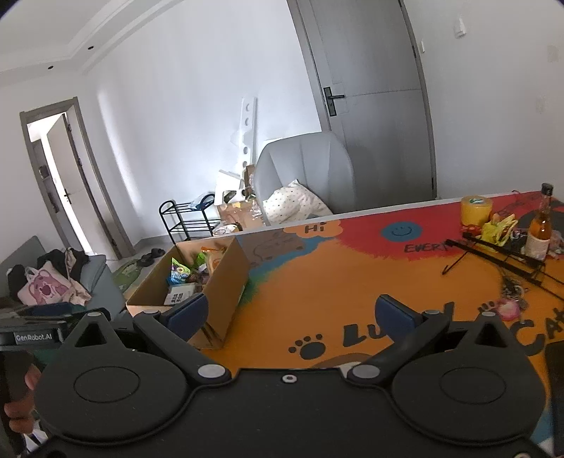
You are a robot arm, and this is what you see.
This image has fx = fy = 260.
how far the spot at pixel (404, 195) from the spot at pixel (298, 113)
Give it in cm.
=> 109.1 centimetres
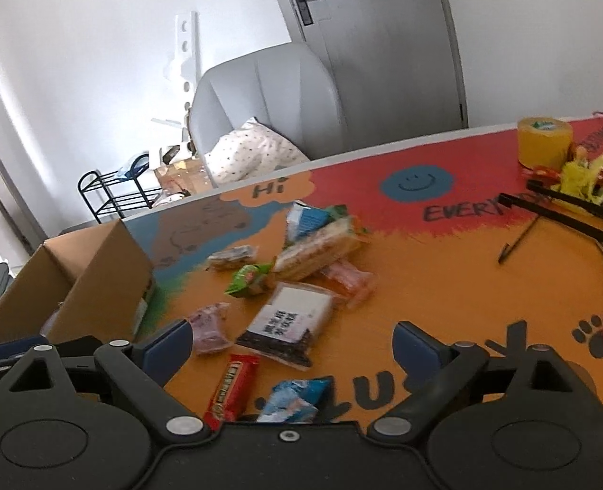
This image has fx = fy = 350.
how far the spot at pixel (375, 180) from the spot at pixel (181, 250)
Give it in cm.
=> 27.9 centimetres
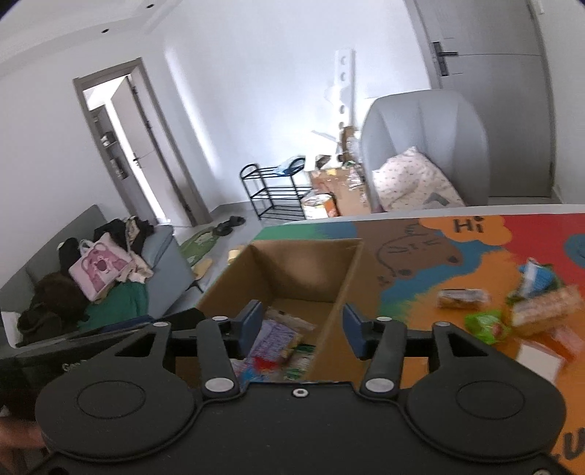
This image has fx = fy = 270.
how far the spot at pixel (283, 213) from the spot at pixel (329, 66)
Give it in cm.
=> 130.4 centimetres
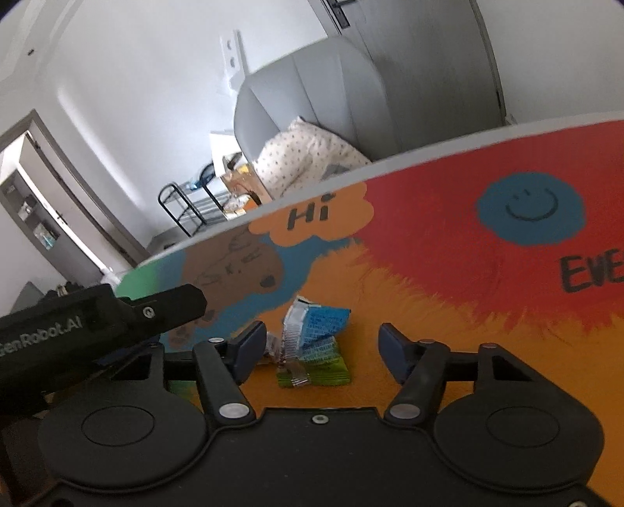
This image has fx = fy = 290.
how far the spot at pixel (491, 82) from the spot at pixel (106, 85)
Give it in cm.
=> 267.9 centimetres
